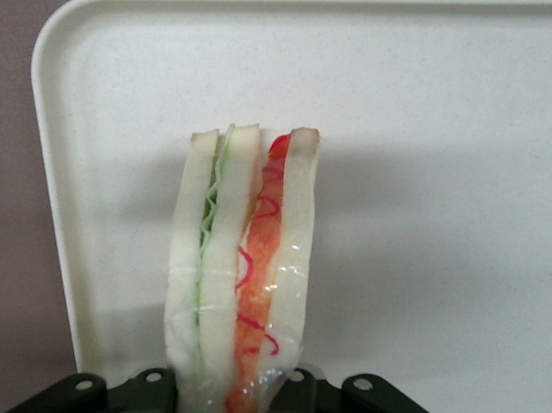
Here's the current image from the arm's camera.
(1) Can you tell how far the cream tray at pixel <425, 125> is from the camera?
Solution: 187 millimeters.
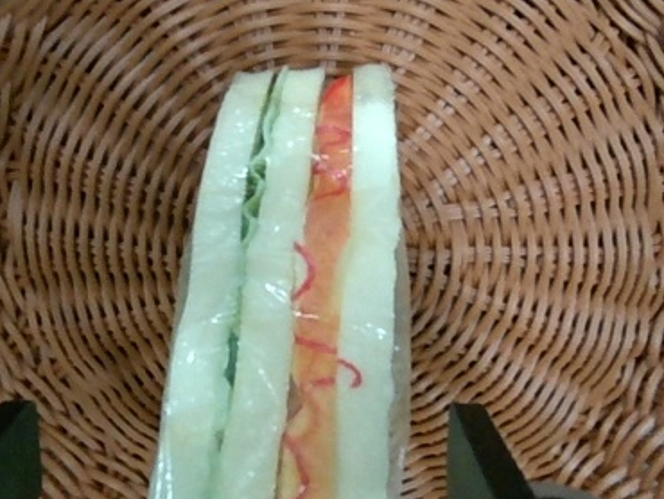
(2) Can you tell how far the spot at <648, 304> is from the camera?
Solution: 229 millimeters.
